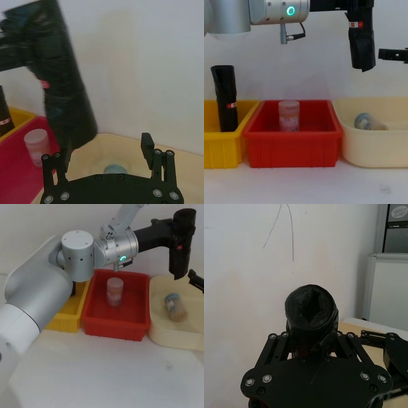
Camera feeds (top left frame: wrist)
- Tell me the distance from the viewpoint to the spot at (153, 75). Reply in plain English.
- It's 11.4 inches away.
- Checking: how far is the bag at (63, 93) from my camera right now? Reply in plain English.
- I'd estimate 6.8 inches.
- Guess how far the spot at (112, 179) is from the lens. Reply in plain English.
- That's 4.2 inches.
